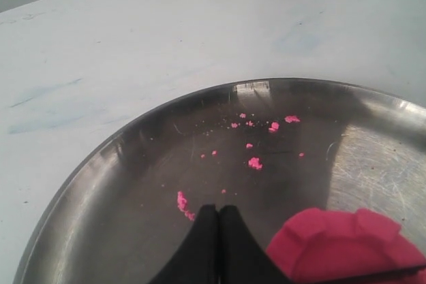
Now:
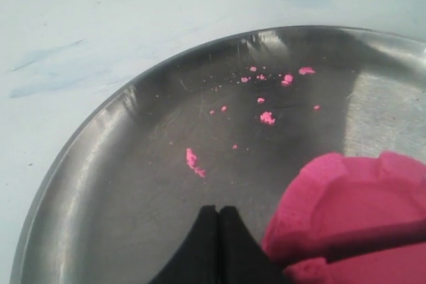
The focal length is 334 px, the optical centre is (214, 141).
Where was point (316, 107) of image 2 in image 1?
[301, 154]
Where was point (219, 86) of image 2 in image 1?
[211, 131]
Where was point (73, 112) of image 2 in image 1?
[69, 151]
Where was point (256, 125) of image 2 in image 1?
[244, 170]
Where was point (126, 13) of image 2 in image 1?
[124, 55]
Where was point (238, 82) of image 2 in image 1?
[229, 127]
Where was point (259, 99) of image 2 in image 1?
[247, 145]
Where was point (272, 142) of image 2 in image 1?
[259, 187]
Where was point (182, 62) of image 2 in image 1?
[176, 107]
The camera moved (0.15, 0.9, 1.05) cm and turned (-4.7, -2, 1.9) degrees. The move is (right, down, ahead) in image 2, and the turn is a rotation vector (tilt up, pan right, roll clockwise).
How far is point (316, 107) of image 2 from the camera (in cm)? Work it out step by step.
Same point in image 1: (301, 154)
Lens distortion: small
Without the rotation = (301, 154) rotated by (4.7, 2, -1.9) degrees = (314, 123)
Parallax in y = 123 - 107 = 16 px
Pixels from centre = 123 - 141 = -18 px
Depth = (focal length × move down - pixels from centre × move ahead) / parallax = (334 × 0.9 - (-18) × 1.05) / 16 = (300.6 - (-18.9)) / 16 = 319.5 / 16 = 20.0 cm
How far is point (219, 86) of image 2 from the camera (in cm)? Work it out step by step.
Same point in image 1: (211, 131)
Lens distortion: small
Without the rotation = (211, 131) rotated by (4.7, 2, -1.9) degrees = (222, 103)
Parallax in y = 103 - 86 = 17 px
Pixels from centre = 103 - 141 = -38 px
Depth = (focal length × move down - pixels from centre × move ahead) / parallax = (334 × 0.9 - (-38) × 1.05) / 17 = (300.6 - (-39.9)) / 17 = 340.5 / 17 = 20.0 cm
